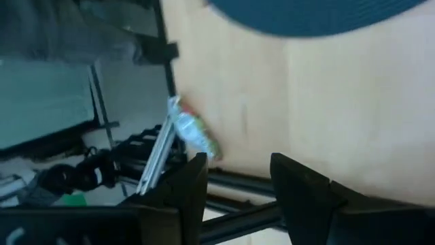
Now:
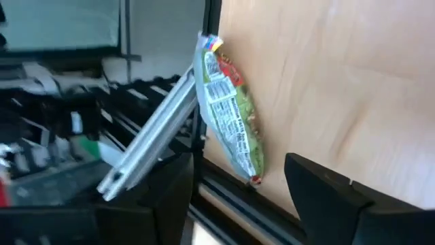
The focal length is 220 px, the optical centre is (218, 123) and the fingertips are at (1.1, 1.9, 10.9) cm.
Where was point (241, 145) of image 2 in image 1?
[204, 144]
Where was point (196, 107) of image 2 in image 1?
[176, 134]
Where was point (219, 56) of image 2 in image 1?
[180, 104]
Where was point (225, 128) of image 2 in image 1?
[194, 139]
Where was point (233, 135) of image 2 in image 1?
[199, 140]
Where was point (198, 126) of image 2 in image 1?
[180, 146]
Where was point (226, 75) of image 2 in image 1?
[187, 112]
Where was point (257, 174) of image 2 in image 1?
[217, 156]
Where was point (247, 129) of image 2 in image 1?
[204, 135]
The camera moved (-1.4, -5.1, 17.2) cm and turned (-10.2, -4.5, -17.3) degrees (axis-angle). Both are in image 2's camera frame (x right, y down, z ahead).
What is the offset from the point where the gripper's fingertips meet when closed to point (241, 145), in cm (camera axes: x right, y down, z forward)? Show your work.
Match in image 1: (204, 144)
Lens distortion: small
With the camera's turn undone = (204, 144) rotated by (10.2, 4.5, 17.3) degrees = (221, 103)
Disparity in y = 103 - 145 = -42 px
Pixels from centre = 103 - 123 = -20 px
Depth = (focal length * move down - pixels from centre * move ahead) / disparity = (220 * (-5.1) - (-20) * 17.2) / (-42) = (-1122 - (-344)) / (-42) = -778 / (-42) = 18.5 cm
Right of the camera = (x - centre x) * depth / focal length = (241 - 218) * 18.5 / 220 = 1.9 cm
Down from the camera = (y - centre y) * depth / focal length = (145 - 123) * 18.5 / 220 = 1.9 cm
From the fingertips = (right, down, depth) - fingertips = (1.9, 1.9, 18.5) - (1.1, 1.9, 10.9) = (0.8, 0.0, 7.6) cm
Between the fingers? no
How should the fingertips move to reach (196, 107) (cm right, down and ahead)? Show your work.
Match in image 1: (176, 134)
Lens distortion: small
With the camera's turn undone = (176, 134) rotated by (10.2, 4.5, 17.3) degrees = (198, 85)
Disparity in y = 85 - 107 = -22 px
Pixels from centre = 85 - 123 = -38 px
Depth = (focal length * move down - pixels from centre * move ahead) / disparity = (220 * (-5.1) - (-38) * 17.2) / (-22) = (-1122 - (-653.6)) / (-22) = -468.4 / (-22) = 21.3 cm
Right of the camera = (x - centre x) * depth / focal length = (196 - 218) * 21.3 / 220 = -2.1 cm
Down from the camera = (y - centre y) * depth / focal length = (107 - 123) * 21.3 / 220 = -1.5 cm
From the fingertips = (right, down, depth) - fingertips = (-2.1, -1.5, 21.3) - (1.1, 1.9, 10.9) = (-3.2, -3.4, 10.4) cm
Between the fingers? no
